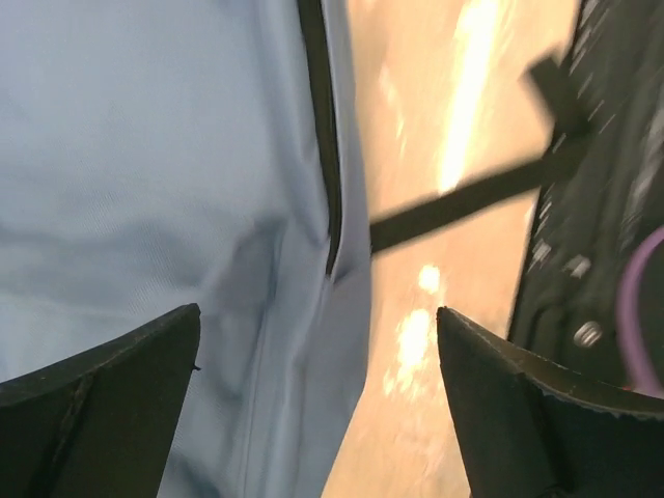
Operator: Which is the far one, point 608,60 or point 240,98?
Robot: point 608,60
Operator: Which is the far one, point 598,151 or point 496,387?
Robot: point 598,151
Operator: what is distance of point 479,251 to the camera
Give it in centimeters. Roughly is fine. Just the number.
Robot: 29
Operator: What's the distance between point 608,60 and point 432,175? Give it in centimeters. Roughly is fine. Just the number.
Robot: 14
Operator: What's the camera depth reading for point 4,342? Give it in centimeters. Roughly is fine. Just the number.
Robot: 25
